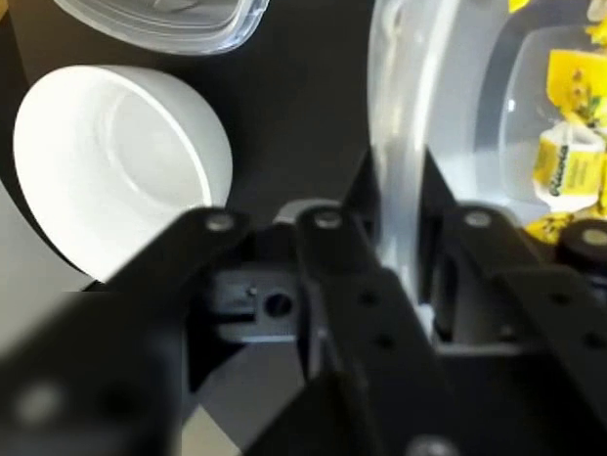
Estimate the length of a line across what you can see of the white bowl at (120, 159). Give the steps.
Real span ~ 14.4 cm
Edge pixels: (30, 206), (201, 97)
Span in pixels = sqrt((201 - 30)**2 + (206 - 97)**2) = 203 px
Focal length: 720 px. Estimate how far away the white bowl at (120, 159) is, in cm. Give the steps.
Depth = focal length * real span / span in pixels = 720 * 14.4 / 203 = 51.1 cm
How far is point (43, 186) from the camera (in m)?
0.498
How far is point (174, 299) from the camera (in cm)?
10.4
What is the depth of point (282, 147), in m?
0.481
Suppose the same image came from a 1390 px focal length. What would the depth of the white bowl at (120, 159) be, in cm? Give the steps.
Depth = focal length * real span / span in pixels = 1390 * 14.4 / 203 = 98.6 cm
